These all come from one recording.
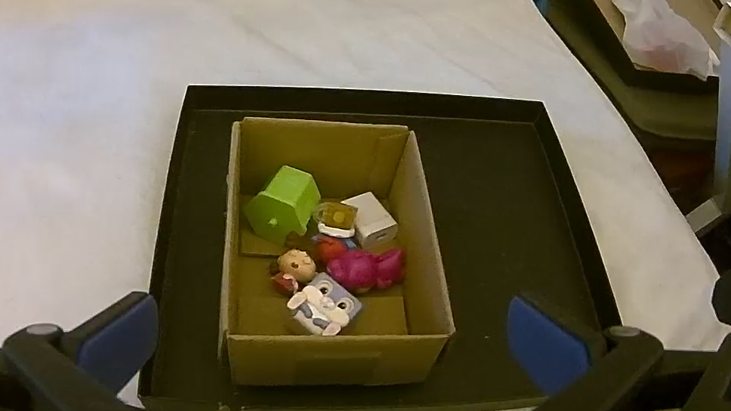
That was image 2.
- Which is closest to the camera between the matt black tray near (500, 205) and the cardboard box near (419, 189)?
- The cardboard box.
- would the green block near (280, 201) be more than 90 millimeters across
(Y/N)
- N.
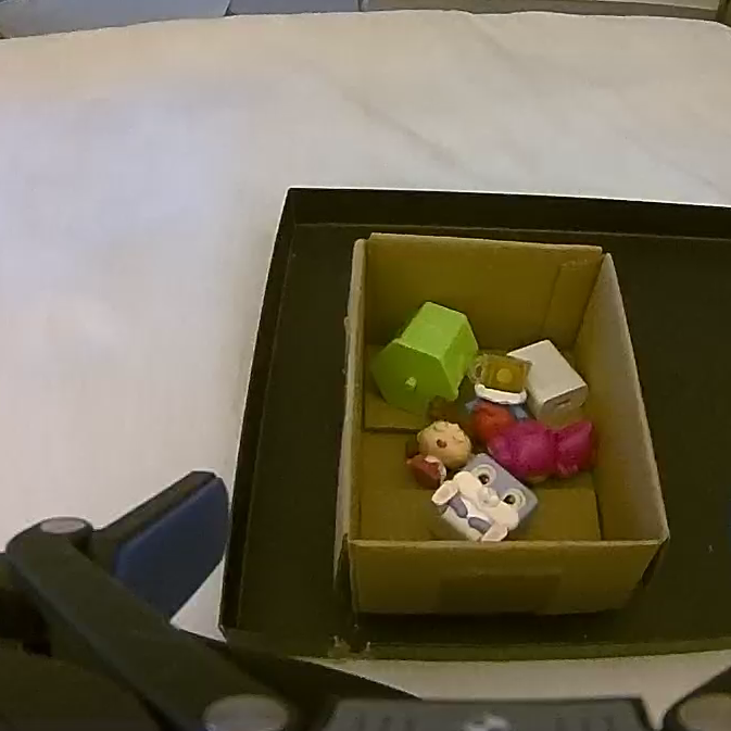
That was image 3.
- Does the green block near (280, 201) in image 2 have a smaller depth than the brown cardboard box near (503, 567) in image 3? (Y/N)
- N.
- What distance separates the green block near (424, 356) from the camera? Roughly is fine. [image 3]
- About 473 millimeters.
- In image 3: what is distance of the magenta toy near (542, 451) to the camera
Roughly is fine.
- About 462 millimeters.
